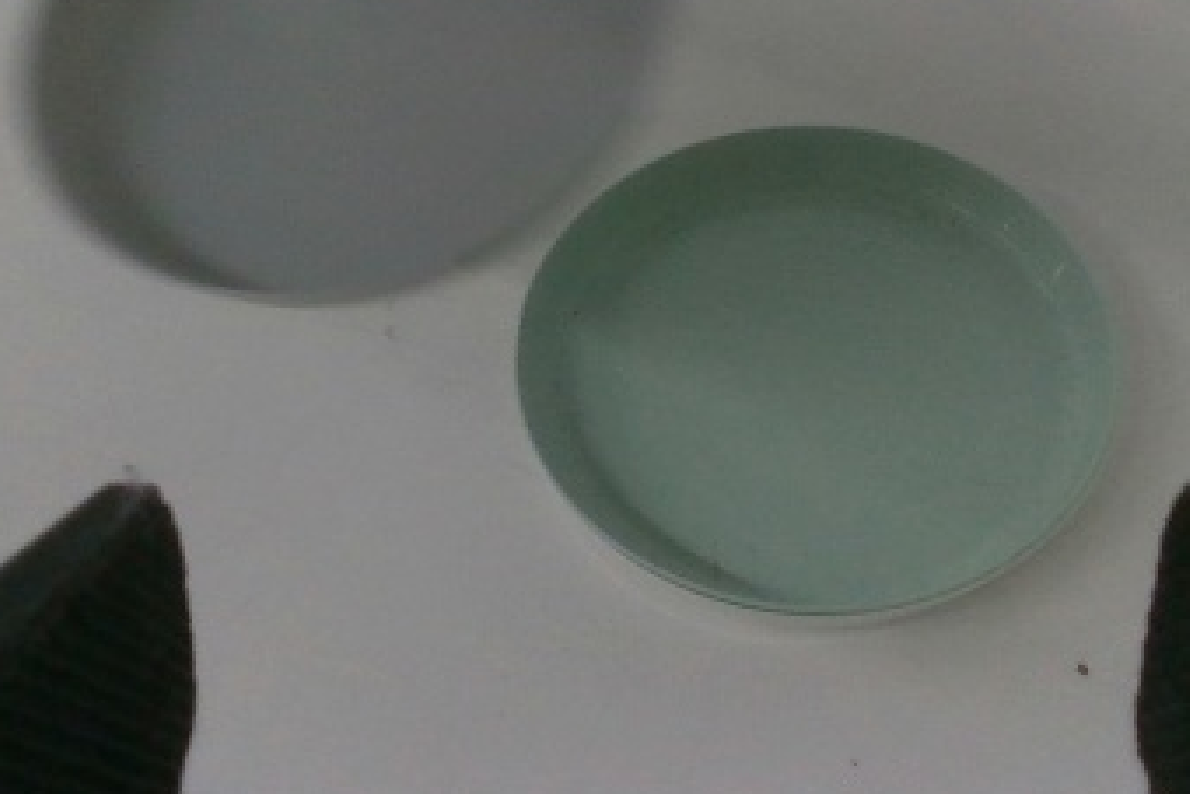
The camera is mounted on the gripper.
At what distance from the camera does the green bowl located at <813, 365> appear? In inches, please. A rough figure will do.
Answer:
20 inches.
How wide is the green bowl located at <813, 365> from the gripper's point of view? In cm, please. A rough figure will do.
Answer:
18 centimetres.
